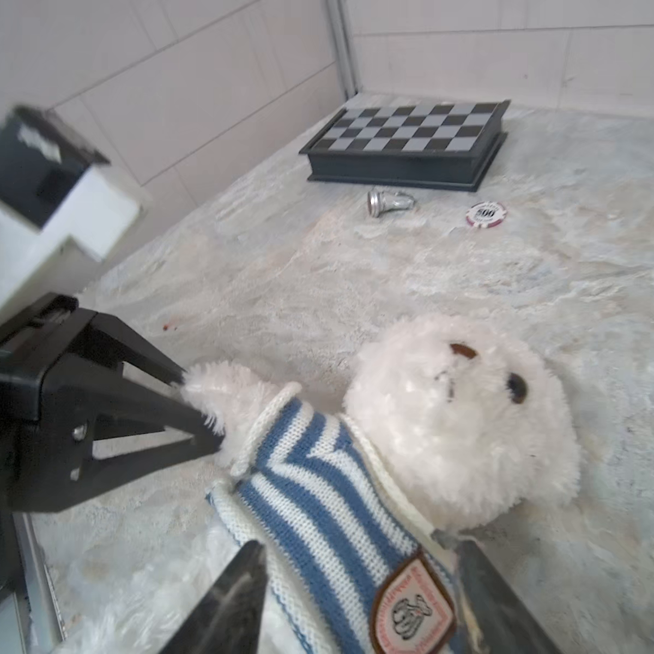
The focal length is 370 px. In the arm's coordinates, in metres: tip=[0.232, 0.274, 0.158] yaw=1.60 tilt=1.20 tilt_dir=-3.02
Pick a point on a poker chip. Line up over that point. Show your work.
Poker chip: at (485, 214)
Where the gripper would land: (390, 609)
Offset right in the picture ≈ 0.120 m
Offset up in the picture ≈ 0.333 m
Picture right, in the arm's axes = (cos(yaw), sin(yaw)) = (cos(1.60), sin(1.60)) = (-0.029, 1.000)
Picture up, in the arm's axes = (-sin(yaw), cos(yaw)) = (-1.000, -0.029)
Move = offset right × picture right + offset up × picture up = 0.120 × (-0.029, 1.000) + 0.333 × (-1.000, -0.029) = (-0.336, 0.110) m
New position = tip + move = (0.232, 0.274) + (-0.336, 0.110) = (-0.104, 0.384) m
Length of the move = √((-0.336)² + 0.110²) = 0.354 m
Already lined up (within 0.02 m)? 0.354 ≥ 0.02, so no
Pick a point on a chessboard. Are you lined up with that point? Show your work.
Chessboard: at (431, 146)
Where the gripper would land: (390, 609)
Offset right in the picture ≈ 0.081 m
Offset up in the picture ≈ 0.429 m
Picture right, in the arm's axes = (cos(yaw), sin(yaw)) = (cos(1.60), sin(1.60)) = (-0.029, 1.000)
Picture up, in the arm's axes = (-sin(yaw), cos(yaw)) = (-1.000, -0.029)
Move = offset right × picture right + offset up × picture up = 0.081 × (-0.029, 1.000) + 0.429 × (-1.000, -0.029) = (-0.431, 0.069) m
New position = tip + move = (0.232, 0.274) + (-0.431, 0.069) = (-0.199, 0.343) m
Length of the move = √((-0.431)² + 0.069²) = 0.436 m
Lined up (within 0.02 m)? 0.436 ≥ 0.02, so no
